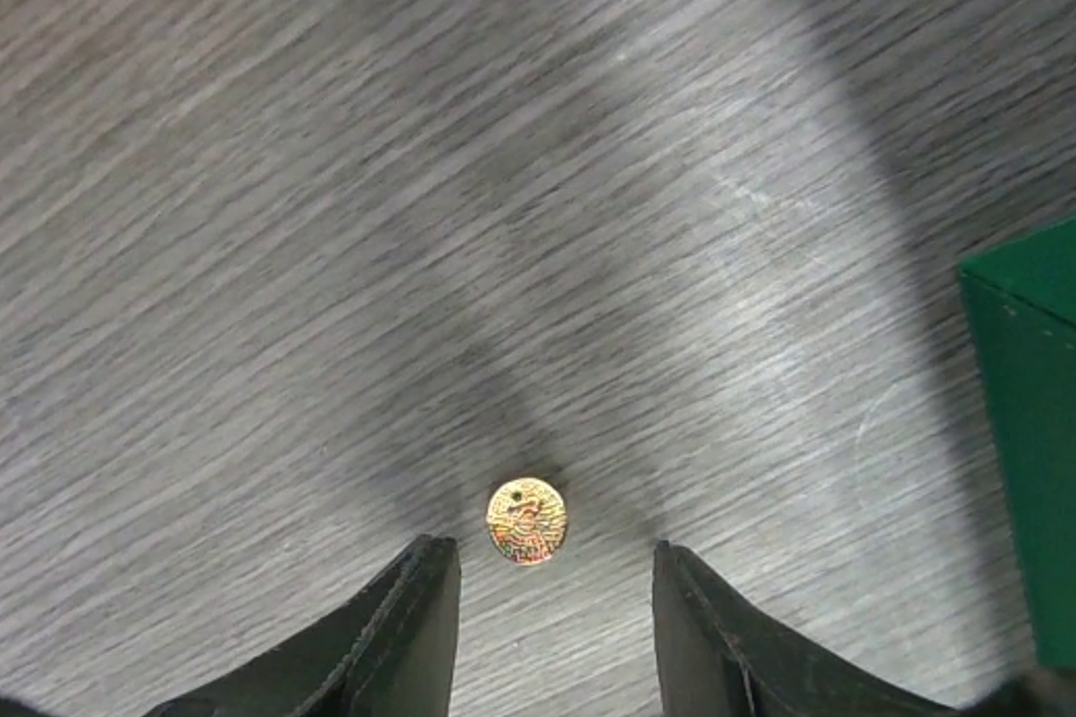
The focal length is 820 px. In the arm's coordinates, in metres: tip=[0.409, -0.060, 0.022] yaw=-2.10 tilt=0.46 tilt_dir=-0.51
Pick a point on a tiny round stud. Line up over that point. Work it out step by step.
Tiny round stud: at (524, 512)
Spot straight below the gripper: (552, 553)
Error right in the image ≈ -0.005 m
Error up in the image ≈ 0.007 m
Image right, in the arm's axes = (cos(yaw), sin(yaw)) = (cos(-2.10), sin(-2.10)) = (-0.505, -0.863)
Image up, in the arm's axes = (-sin(yaw), cos(yaw)) = (0.863, -0.505)
Move = error right * image right + error up * image up = -0.005 * (-0.505, -0.863) + 0.007 * (0.863, -0.505) = (0.009, 0.001) m
New position = tip + move = (0.409, -0.060) + (0.009, 0.001) = (0.418, -0.059) m
Distance to move = sqrt(0.009^2 + 0.001^2) = 0.009 m
Already lined up (within 0.02 m)? 0.009 < 0.02, so yes
